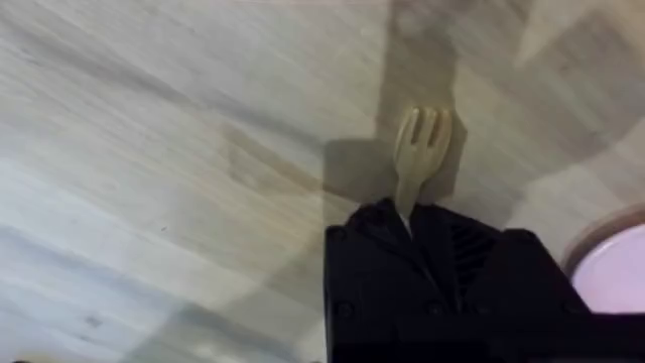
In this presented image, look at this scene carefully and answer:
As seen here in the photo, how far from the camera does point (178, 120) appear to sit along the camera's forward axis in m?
0.181

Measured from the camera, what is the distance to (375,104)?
6.91 inches

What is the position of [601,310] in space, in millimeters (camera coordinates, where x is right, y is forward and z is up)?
(185, 241, -82)

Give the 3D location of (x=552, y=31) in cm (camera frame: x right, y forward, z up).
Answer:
(10.0, 15.7, 6.6)

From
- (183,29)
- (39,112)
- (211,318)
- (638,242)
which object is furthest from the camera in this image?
(211,318)

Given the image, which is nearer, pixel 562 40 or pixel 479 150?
pixel 562 40

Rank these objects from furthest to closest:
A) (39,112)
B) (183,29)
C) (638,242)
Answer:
(638,242) > (39,112) > (183,29)

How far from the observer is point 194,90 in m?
0.172

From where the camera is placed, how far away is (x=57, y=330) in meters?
0.277

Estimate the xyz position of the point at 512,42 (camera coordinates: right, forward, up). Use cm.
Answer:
(8.4, 16.0, 6.2)

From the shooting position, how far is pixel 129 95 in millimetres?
174

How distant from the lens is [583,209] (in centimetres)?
20.8

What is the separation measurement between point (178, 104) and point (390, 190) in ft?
0.389

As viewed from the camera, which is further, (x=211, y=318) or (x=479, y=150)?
(x=211, y=318)

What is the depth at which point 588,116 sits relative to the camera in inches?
7.00

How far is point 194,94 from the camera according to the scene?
0.569ft

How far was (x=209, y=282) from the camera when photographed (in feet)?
0.808

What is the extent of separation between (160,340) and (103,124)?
181mm

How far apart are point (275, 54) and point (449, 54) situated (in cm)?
7.7

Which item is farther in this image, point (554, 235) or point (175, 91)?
point (554, 235)

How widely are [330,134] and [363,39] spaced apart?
0.155 feet

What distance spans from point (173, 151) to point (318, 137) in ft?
0.249

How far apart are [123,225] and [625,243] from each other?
298 mm
